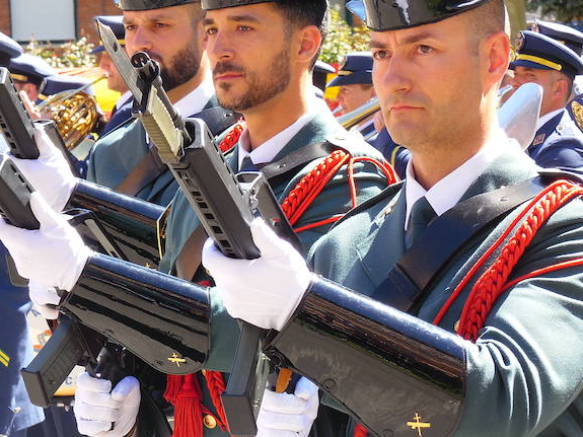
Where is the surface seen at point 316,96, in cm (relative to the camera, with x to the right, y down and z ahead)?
(7, -32, 348)

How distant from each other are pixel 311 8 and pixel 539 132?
8.55 feet

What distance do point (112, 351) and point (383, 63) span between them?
3.50 ft

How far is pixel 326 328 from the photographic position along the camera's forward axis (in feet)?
6.44

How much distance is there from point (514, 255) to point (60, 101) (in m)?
5.24

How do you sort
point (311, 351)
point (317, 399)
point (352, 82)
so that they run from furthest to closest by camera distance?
1. point (352, 82)
2. point (317, 399)
3. point (311, 351)

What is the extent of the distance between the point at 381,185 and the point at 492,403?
47.6 inches

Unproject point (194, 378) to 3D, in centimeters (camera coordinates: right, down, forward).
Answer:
(-24, 39, 317)

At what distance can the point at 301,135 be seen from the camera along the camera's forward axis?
3.26 meters

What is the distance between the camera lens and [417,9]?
2299 millimetres

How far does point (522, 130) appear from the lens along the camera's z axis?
13.3 ft

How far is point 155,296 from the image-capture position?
230cm

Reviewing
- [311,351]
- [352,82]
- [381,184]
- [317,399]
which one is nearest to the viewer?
[311,351]

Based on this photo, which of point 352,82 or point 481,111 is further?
point 352,82

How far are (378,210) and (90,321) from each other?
25.2 inches

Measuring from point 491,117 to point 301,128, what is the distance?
0.92 m

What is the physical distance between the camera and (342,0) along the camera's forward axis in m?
22.9

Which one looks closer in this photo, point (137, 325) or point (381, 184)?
point (137, 325)

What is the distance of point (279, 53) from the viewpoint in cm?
329

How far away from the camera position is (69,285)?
2263 millimetres

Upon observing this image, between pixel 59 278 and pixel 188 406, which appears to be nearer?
pixel 59 278

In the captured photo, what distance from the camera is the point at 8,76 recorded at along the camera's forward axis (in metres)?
3.04

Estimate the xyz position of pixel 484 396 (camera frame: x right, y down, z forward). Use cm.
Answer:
(29, 26, 193)
